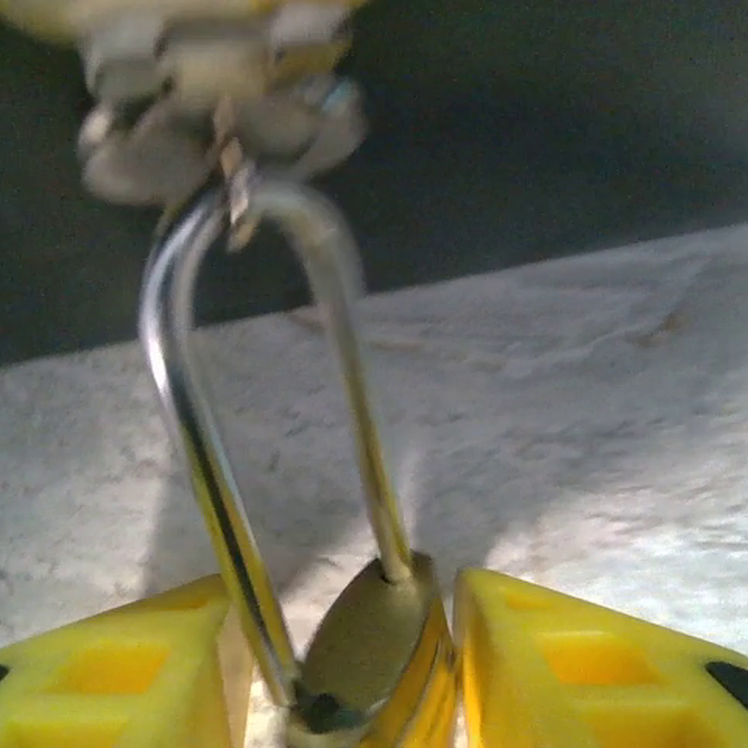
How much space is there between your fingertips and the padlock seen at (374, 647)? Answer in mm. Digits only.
17
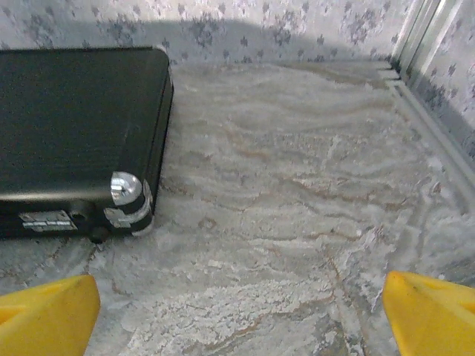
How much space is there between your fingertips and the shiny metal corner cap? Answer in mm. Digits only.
124
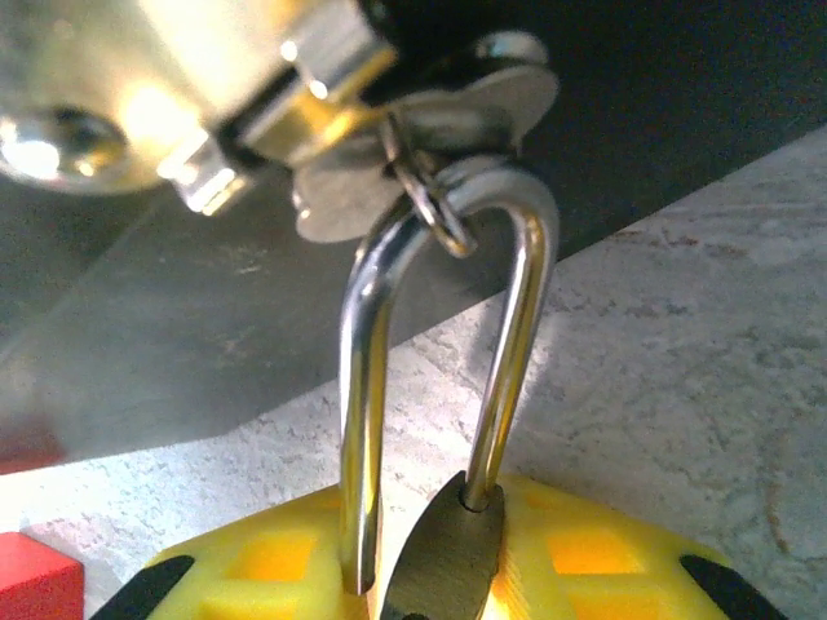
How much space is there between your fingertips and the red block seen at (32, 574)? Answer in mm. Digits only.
164
